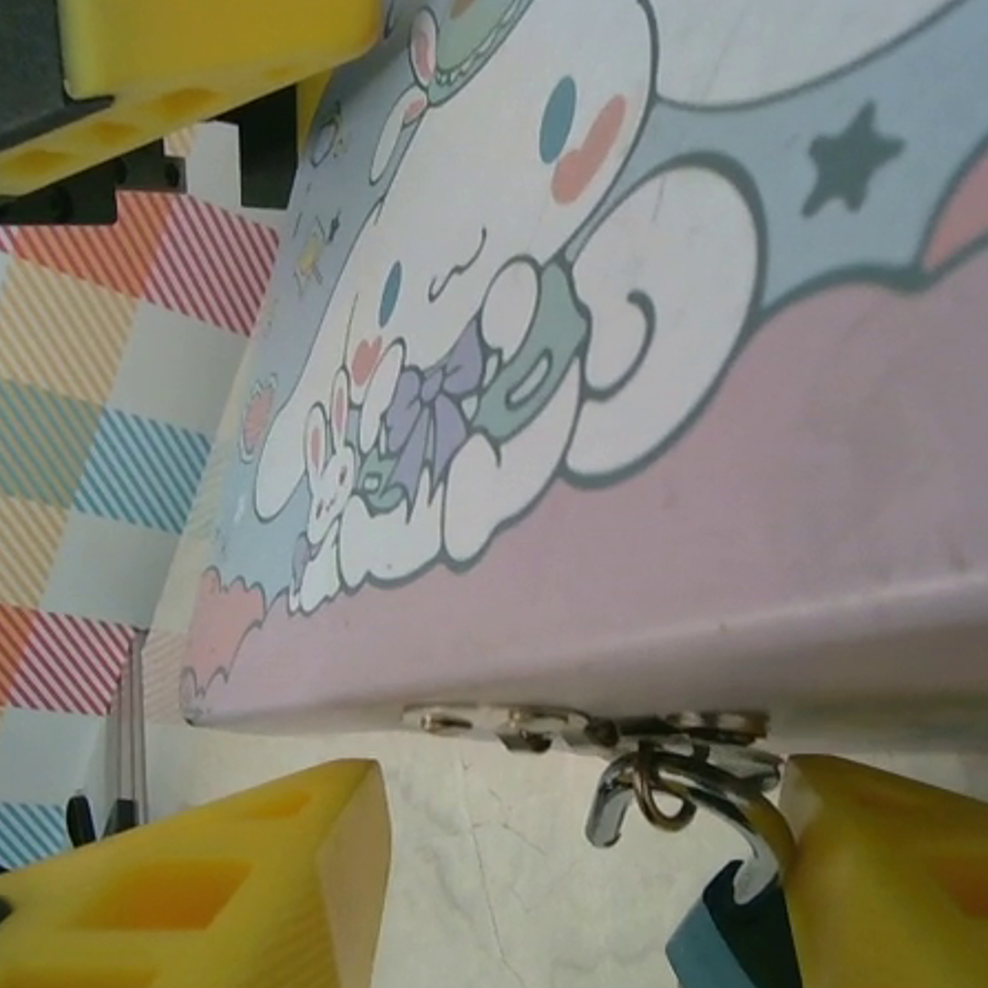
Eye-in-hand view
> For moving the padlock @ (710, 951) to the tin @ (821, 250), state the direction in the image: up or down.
up
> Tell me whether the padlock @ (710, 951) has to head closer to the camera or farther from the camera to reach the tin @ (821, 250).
closer
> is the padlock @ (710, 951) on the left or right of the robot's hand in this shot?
right
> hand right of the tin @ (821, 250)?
no
